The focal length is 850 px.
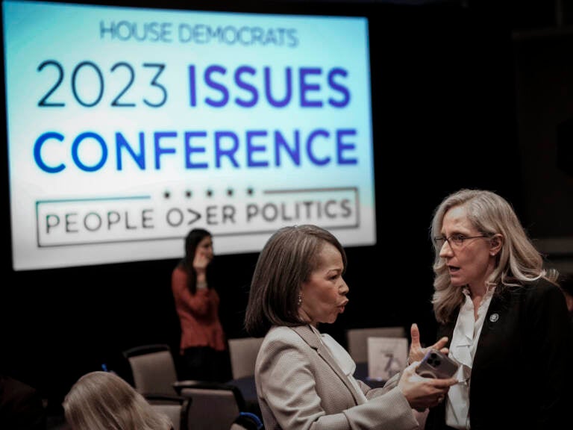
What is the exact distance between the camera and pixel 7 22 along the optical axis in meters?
6.62

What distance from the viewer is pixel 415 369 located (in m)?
2.25

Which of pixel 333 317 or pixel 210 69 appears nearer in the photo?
pixel 333 317

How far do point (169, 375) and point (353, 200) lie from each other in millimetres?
2783

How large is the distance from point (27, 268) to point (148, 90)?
5.72ft

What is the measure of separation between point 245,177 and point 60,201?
159cm

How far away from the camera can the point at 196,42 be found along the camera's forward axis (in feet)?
23.7

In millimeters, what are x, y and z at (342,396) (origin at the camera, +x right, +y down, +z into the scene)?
(146, 470, 2211)

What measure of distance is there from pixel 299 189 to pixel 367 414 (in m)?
5.51

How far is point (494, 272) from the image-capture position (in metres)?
2.73

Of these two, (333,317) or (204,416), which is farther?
(204,416)

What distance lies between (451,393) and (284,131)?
5.01 meters

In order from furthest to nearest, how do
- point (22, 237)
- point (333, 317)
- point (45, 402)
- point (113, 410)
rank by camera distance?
point (22, 237) → point (45, 402) → point (113, 410) → point (333, 317)

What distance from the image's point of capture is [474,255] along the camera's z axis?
106 inches

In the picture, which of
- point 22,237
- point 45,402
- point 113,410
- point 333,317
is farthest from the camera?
point 22,237

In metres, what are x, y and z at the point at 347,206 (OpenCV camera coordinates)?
(0.55, -0.08, 7.76)

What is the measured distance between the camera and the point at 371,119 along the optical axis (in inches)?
311

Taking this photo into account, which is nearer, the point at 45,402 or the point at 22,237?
the point at 45,402

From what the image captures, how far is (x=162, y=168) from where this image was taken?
282 inches

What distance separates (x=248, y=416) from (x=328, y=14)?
16.6 feet

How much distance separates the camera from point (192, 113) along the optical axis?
7234 millimetres

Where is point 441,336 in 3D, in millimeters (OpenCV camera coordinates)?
(520, 407, 2857)

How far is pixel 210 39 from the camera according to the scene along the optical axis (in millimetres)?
7273
